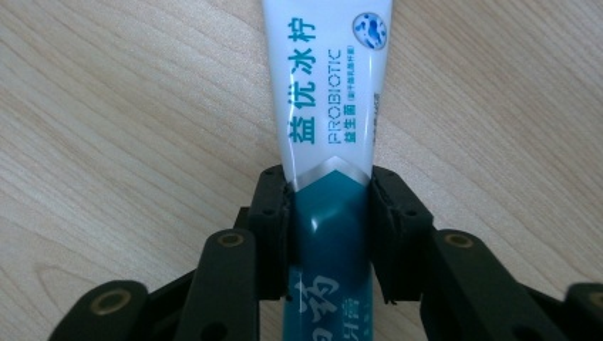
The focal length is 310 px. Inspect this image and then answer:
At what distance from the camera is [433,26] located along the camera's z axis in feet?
0.362

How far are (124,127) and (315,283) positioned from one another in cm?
8.7

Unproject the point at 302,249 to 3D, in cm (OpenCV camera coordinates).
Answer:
(0.0, 2.0, 7.9)

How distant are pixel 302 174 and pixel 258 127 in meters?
0.037

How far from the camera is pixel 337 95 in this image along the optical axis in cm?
8.2

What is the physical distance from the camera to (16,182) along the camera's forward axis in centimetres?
11.2

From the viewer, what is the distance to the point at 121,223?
113 mm

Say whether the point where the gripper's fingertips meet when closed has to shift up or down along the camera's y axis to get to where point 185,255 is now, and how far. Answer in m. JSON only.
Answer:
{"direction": "down", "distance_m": 0.025}

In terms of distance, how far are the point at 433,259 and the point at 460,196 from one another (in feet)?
0.186

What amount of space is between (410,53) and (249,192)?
3.02 inches

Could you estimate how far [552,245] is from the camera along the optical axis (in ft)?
0.377

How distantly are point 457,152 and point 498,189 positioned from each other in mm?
21

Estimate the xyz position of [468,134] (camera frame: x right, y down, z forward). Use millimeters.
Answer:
(61, -13, 112)

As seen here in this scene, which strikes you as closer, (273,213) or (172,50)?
(273,213)

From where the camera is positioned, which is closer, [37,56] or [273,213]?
[273,213]

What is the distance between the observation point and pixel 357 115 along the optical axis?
0.083 m

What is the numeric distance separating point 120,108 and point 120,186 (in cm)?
2.8

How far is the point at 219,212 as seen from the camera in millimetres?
113

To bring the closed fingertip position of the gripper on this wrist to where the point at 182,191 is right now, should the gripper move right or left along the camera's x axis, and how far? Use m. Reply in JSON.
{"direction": "left", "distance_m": 0.052}

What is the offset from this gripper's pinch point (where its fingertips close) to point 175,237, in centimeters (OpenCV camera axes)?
(-5.5, 1.8, 0.1)

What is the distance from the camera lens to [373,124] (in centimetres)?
8.5

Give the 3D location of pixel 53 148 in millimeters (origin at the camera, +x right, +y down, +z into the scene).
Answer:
(-90, -8, 111)

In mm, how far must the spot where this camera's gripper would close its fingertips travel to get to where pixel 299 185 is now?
31

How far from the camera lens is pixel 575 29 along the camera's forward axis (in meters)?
0.111
